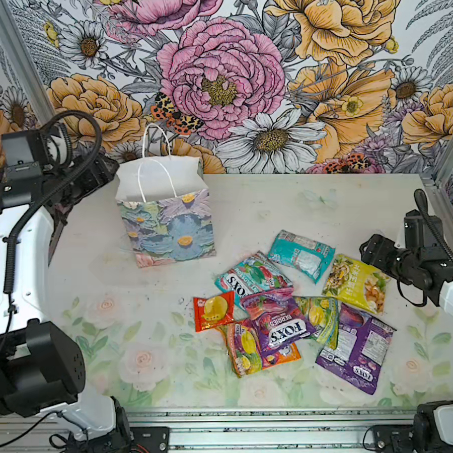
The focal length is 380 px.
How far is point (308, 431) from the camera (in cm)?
79.1
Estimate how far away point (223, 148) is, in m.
1.188
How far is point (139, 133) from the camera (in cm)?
115.6
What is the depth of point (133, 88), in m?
1.034
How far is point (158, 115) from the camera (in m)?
1.096
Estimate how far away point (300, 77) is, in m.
1.016
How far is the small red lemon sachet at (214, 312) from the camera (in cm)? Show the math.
Real size ≈ 10.3 cm
Edges: (193, 315), (235, 308)
Size in the image = √((235 - 193)² + (315 - 308)²) = 43 px
Depth = focal length · real size / size in the image = 380 · 10.3 / 43 = 91.0 cm
